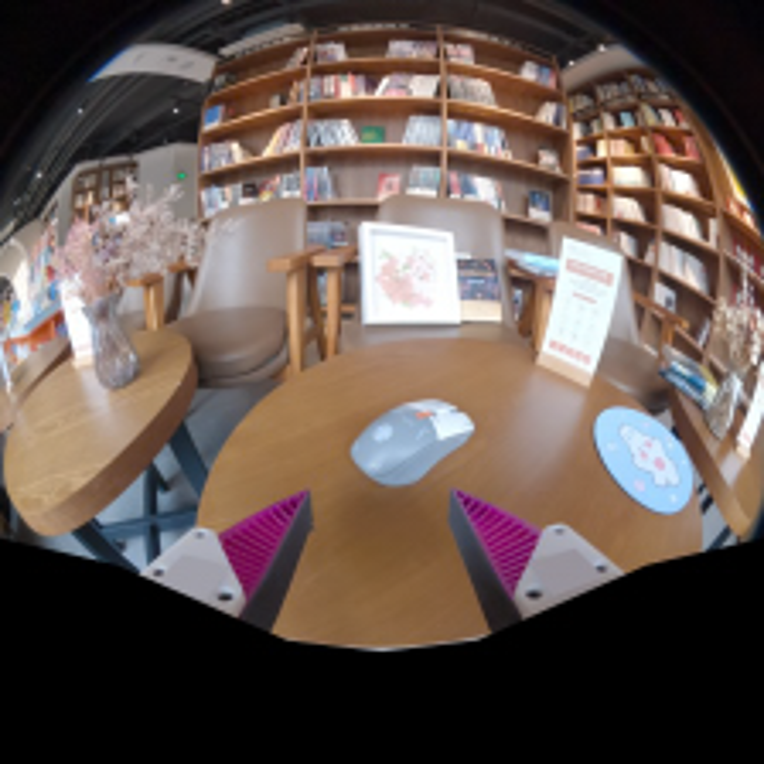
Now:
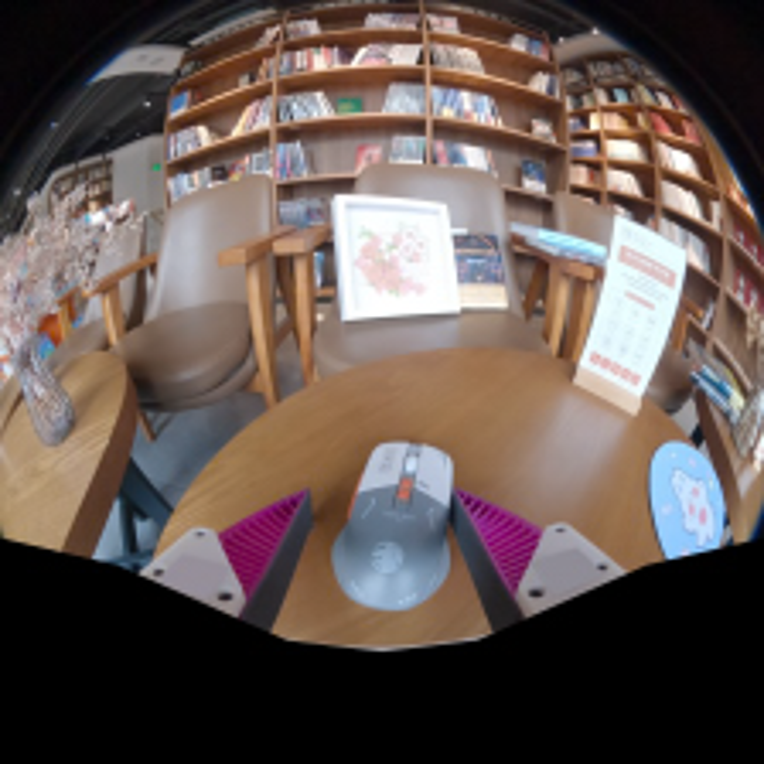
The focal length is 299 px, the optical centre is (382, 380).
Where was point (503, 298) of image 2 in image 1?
[498, 313]
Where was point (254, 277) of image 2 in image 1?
[293, 284]
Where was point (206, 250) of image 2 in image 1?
[245, 260]
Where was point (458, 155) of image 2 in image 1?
[470, 185]
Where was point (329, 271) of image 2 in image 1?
[350, 288]
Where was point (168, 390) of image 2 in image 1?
[213, 368]
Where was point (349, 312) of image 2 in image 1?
[369, 317]
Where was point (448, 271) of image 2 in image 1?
[451, 288]
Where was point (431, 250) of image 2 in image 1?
[438, 271]
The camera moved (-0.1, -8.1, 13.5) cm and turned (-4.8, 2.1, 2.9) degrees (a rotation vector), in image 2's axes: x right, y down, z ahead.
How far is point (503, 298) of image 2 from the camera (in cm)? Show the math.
In image 1: (498, 313)
Lens distortion: too large to triangulate
Estimated depth ~ 71.8 cm
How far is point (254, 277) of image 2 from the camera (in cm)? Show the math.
In image 1: (293, 284)
Lens distortion: too large to triangulate
Estimated depth ~ 56.1 cm
